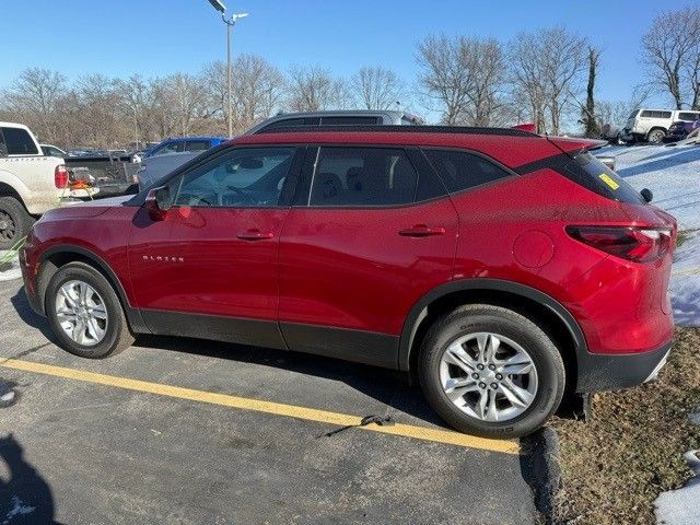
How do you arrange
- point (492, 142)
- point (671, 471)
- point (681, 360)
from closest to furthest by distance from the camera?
point (671, 471)
point (492, 142)
point (681, 360)

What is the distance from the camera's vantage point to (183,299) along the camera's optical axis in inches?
148

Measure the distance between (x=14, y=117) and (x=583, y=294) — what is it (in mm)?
69592

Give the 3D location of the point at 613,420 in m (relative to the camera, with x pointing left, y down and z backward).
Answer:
(-1.52, 0.91, -3.13)

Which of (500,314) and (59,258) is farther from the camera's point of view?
(59,258)

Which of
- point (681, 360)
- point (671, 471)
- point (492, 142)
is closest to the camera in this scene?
point (671, 471)

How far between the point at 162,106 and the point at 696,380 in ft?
255

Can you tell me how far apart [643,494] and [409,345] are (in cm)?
135

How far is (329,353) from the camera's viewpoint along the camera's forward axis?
344 centimetres

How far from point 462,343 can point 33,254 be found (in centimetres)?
339

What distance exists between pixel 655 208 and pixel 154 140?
255 feet

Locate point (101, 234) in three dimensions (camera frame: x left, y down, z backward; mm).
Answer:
(1808, -203, -3939)

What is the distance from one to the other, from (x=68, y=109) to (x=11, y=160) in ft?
217

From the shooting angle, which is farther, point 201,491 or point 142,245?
point 142,245

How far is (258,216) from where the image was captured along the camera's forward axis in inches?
135

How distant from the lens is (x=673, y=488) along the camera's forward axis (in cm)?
251

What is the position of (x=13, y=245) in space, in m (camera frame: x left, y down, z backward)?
(5.13, -0.26, -8.27)

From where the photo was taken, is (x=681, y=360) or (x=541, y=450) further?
(x=681, y=360)

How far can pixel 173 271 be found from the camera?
371cm

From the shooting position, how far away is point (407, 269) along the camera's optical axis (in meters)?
3.03

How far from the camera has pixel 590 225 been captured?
8.95ft

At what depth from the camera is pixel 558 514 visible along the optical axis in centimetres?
242

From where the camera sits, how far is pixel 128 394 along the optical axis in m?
3.67
